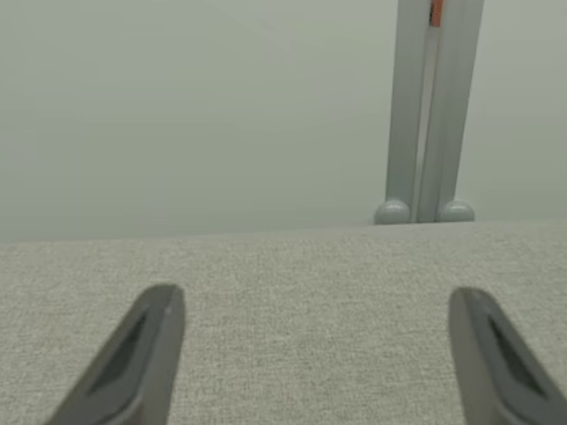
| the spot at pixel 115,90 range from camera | 65.6cm |
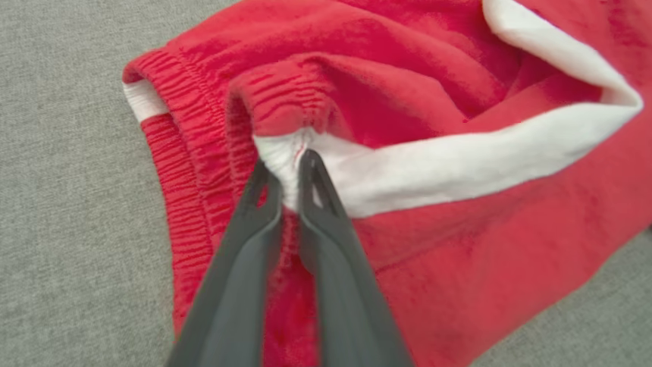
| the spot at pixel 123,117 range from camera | 15.0cm |
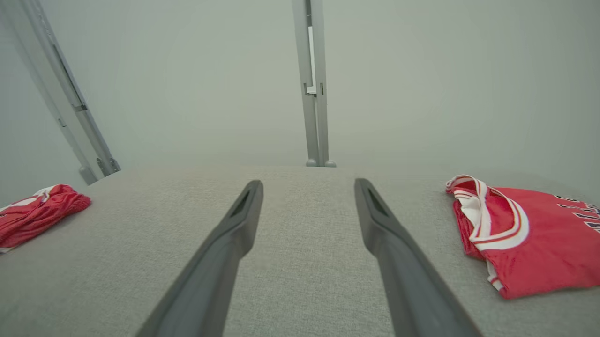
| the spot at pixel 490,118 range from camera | 62.0cm |
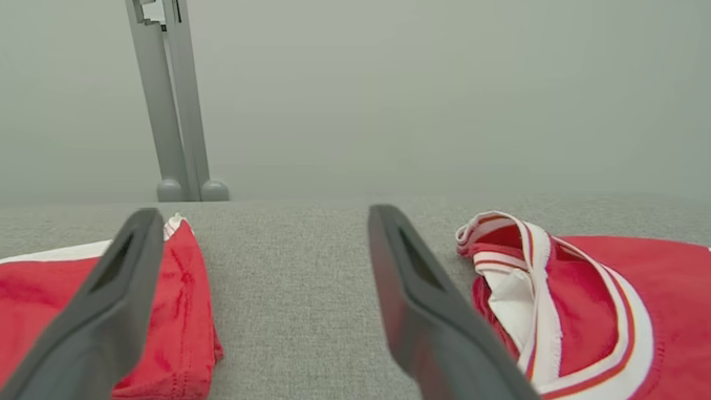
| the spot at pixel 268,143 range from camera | 70.9cm |
